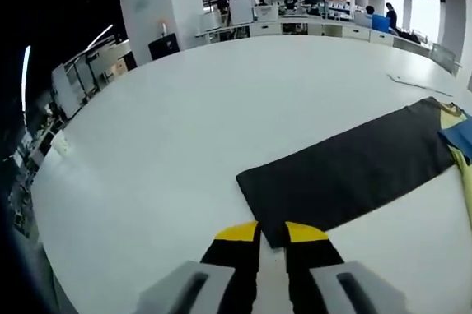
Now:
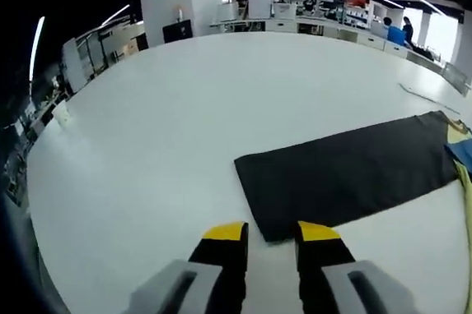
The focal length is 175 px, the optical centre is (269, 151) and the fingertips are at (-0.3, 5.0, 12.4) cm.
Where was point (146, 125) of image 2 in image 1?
[145, 148]
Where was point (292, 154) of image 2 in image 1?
[290, 163]
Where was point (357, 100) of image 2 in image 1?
[348, 99]
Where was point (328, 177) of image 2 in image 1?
[325, 180]
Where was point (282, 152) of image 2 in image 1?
[281, 162]
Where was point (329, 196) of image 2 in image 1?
[328, 198]
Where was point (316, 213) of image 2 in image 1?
[316, 215]
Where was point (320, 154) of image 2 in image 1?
[317, 159]
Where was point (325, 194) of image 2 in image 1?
[324, 197]
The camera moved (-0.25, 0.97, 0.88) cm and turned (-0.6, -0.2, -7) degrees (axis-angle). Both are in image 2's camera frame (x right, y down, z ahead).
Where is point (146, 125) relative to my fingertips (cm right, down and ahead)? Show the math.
In image 1: (145, 148)
Lens distortion: too large to triangulate
Estimated depth ~ 21.9 cm
Right of the camera ~ -19.1 cm
Down from the camera ~ -4.1 cm
From the fingertips = (right, down, depth) - fingertips = (-19.1, -4.1, 21.9) - (-0.3, 5.0, 12.4) = (-18.8, -9.1, 9.5) cm
Is that point where the fingertips would close? no
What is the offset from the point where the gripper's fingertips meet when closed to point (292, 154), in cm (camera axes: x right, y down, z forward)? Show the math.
In image 1: (290, 163)
Lens distortion: too large to triangulate
Estimated depth ~ 17.5 cm
Right of the camera = (x - centre x) * depth / focal length = (292 - 269) * 17.5 / 175 = 2.3 cm
Down from the camera = (y - centre y) * depth / focal length = (154 - 151) * 17.5 / 175 = 0.3 cm
From the fingertips = (right, down, depth) - fingertips = (2.3, 0.3, 17.5) - (-0.3, 5.0, 12.4) = (2.6, -4.7, 5.1) cm
Is that point where the fingertips would close? no
